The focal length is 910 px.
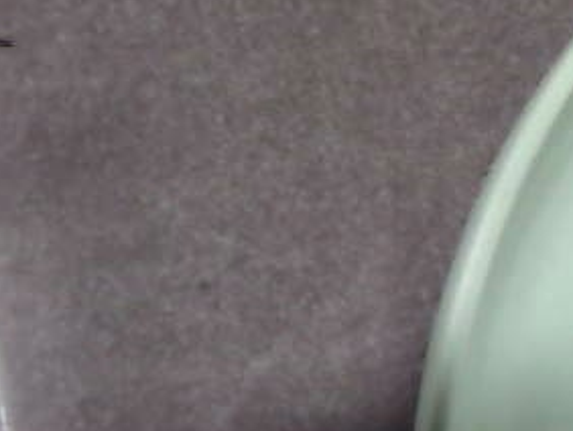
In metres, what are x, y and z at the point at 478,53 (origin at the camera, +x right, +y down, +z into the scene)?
(0.043, -0.036, 0.203)

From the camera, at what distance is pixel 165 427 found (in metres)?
0.171

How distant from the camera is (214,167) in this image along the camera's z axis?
0.182 metres

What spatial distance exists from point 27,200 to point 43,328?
2.3 cm

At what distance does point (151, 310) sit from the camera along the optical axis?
0.174 metres

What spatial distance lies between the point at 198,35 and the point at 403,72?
0.043m

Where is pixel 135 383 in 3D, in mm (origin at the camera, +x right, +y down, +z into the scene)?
(-27, 31, 171)

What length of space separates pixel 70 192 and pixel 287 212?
0.132 feet

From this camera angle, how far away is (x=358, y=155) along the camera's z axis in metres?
0.191

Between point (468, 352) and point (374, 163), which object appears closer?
point (468, 352)

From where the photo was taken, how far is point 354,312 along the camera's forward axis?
184mm

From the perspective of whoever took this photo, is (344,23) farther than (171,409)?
Yes

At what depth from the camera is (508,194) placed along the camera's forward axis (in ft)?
0.349

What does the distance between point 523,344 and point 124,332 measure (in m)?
0.078

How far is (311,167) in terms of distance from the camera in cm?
18.7

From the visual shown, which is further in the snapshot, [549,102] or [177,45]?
[177,45]

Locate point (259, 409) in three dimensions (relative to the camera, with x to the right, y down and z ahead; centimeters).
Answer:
(-0.5, 3.7, 17.5)

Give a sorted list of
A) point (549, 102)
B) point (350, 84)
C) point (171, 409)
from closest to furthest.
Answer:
point (549, 102) < point (171, 409) < point (350, 84)

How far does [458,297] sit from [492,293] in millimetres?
16

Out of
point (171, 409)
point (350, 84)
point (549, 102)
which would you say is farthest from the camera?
point (350, 84)

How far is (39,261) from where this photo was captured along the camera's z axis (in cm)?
17.1

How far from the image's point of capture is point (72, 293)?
0.171m

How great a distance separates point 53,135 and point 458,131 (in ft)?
0.268
